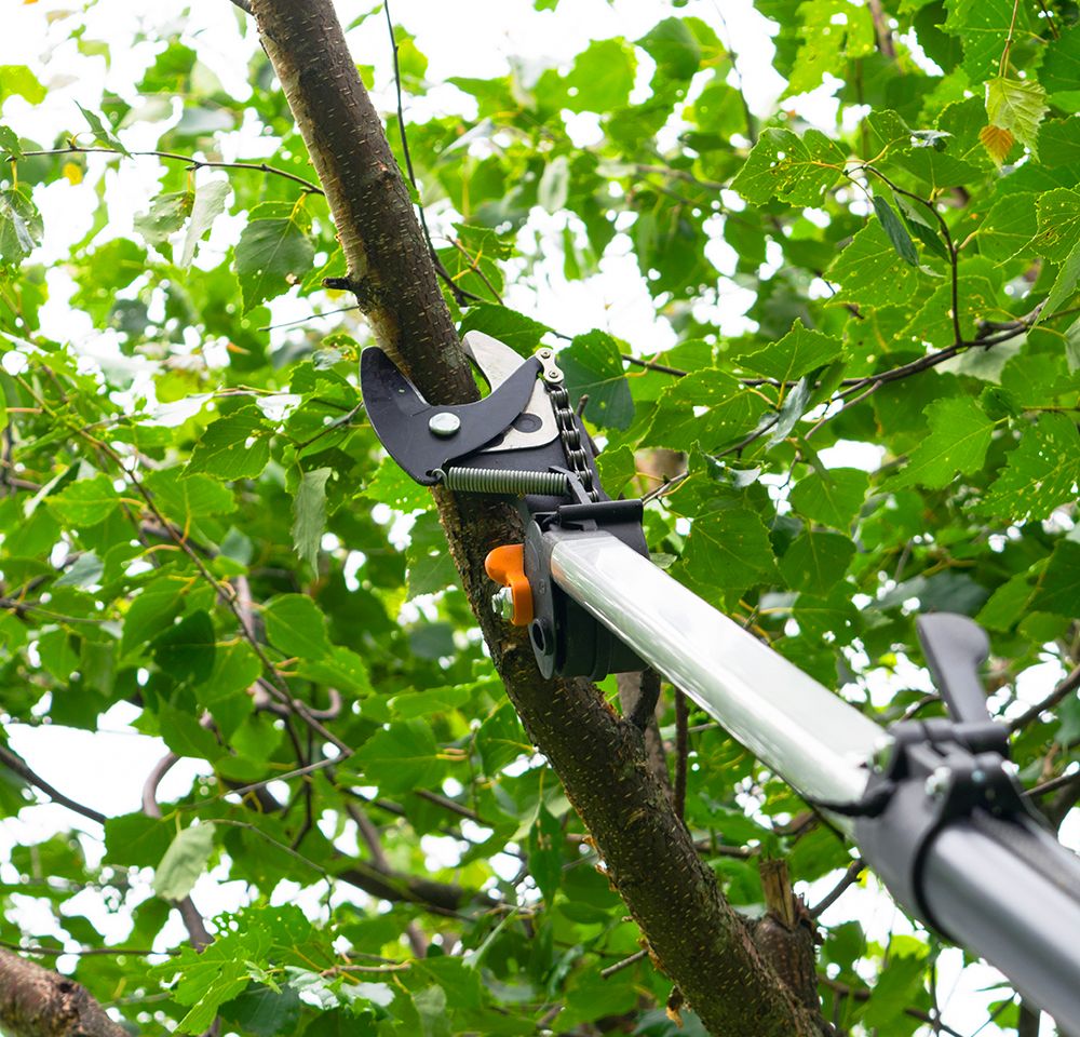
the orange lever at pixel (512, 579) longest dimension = 3.9 centimetres
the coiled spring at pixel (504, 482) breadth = 1.0 centimetres
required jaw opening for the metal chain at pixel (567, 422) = 1.0 centimetres
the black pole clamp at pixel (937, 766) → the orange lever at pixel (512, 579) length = 32.4 centimetres
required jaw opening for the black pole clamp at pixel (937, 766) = 4.7 centimetres
